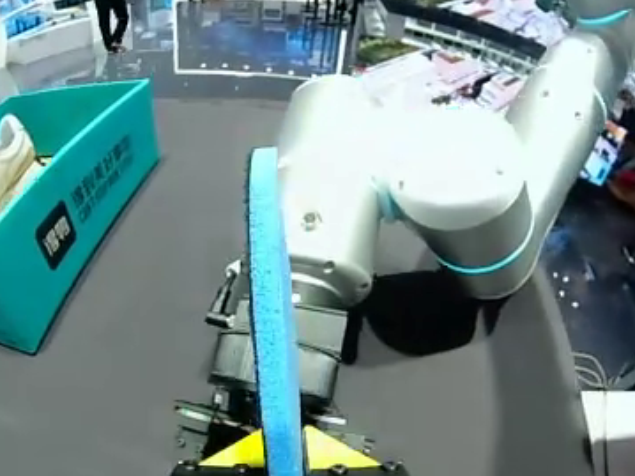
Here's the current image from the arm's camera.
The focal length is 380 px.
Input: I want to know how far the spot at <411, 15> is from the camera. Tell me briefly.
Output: Close to 179.6 cm.
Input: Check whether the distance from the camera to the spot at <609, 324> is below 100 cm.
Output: Nope
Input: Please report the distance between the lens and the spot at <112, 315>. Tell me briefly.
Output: Close to 34.4 cm.
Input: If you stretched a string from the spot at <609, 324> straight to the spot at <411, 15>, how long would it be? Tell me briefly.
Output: The distance is about 194.9 cm.
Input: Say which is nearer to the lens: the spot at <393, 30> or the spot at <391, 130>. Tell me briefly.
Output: The spot at <391, 130> is closest.
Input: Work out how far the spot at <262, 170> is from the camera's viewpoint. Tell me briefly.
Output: Roughly 9.4 cm from the viewpoint.
